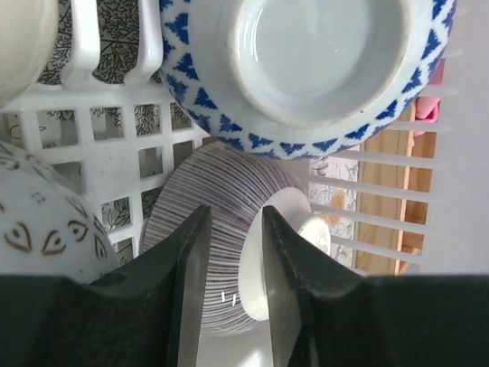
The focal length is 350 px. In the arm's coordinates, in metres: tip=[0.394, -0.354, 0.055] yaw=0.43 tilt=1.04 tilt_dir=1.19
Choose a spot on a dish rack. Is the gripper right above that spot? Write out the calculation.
Dish rack: at (481, 127)
Going straight down, the gripper lands at: (230, 211)
Gap right in the picture ≈ 0.106 m
Gap up in the picture ≈ 0.033 m
Picture right, in the arm's axes = (cos(yaw), sin(yaw)) = (cos(0.43), sin(0.43)) = (0.909, 0.417)
Picture up, in the arm's axes = (-sin(yaw), cos(yaw)) = (-0.417, 0.909)
Move = gap right * picture right + gap up * picture up = 0.106 * (0.909, 0.417) + 0.033 * (-0.417, 0.909) = (0.083, 0.074) m
Goal = tip + move = (0.394, -0.354) + (0.083, 0.074) = (0.477, -0.280) m
Distance to move = sqrt(0.083^2 + 0.074^2) = 0.111 m
Lined up (within 0.02 m)? 0.111 >= 0.02, so no
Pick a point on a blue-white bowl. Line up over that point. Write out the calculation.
Blue-white bowl: at (300, 48)
Going straight down, the gripper lands at: (230, 211)
Gap right in the picture ≈ -0.028 m (measured in the arm's xy plane; from this camera angle, the point appears right of the landing spot)
Gap up in the picture ≈ 0.062 m
Picture right, in the arm's axes = (cos(yaw), sin(yaw)) = (cos(0.43), sin(0.43)) = (0.909, 0.417)
Picture up, in the arm's axes = (-sin(yaw), cos(yaw)) = (-0.417, 0.909)
Move = gap right * picture right + gap up * picture up = -0.028 * (0.909, 0.417) + 0.062 * (-0.417, 0.909) = (-0.051, 0.045) m
Goal = tip + move = (0.394, -0.354) + (-0.051, 0.045) = (0.343, -0.309) m
Distance to move = sqrt((-0.051)^2 + 0.045^2) = 0.068 m
Lined up before the move (within 0.02 m)? 0.068 >= 0.02, so no
